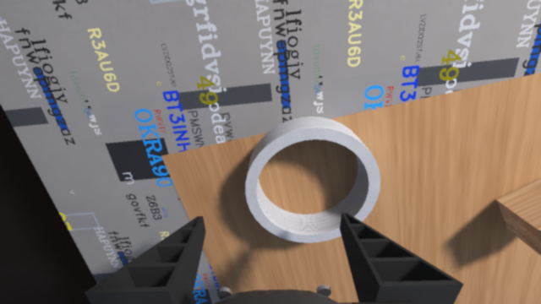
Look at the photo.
How distant is the roll of tape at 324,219 from the gripper fingertips?
[A] 3.4 centimetres
[B] 0.8 centimetres
[C] 6.8 centimetres
[D] 1.7 centimetres
=> C
Before grasping the point at 500,272, what lateral and vertical alignment move is needed?
[A] left: 21.3 centimetres / up: 10.5 centimetres
[B] right: 21.3 centimetres / up: 10.5 centimetres
[C] right: 21.3 centimetres / down: 10.5 centimetres
[D] left: 21.3 centimetres / down: 10.5 centimetres
=> C
sideways move needed to align with the point at 22,30?
[A] right: 15.2 centimetres
[B] left: 15.2 centimetres
=> B
How far is the point at 25,122 from the end effector fingertips?
[A] 30.2 centimetres
[B] 18.7 centimetres
[C] 7.2 centimetres
[D] 11.6 centimetres
=> B
If the gripper moves 5.8 centimetres in the direction it points, is it still short of the point at 500,272, or not?
[A] No
[B] Yes
=> A
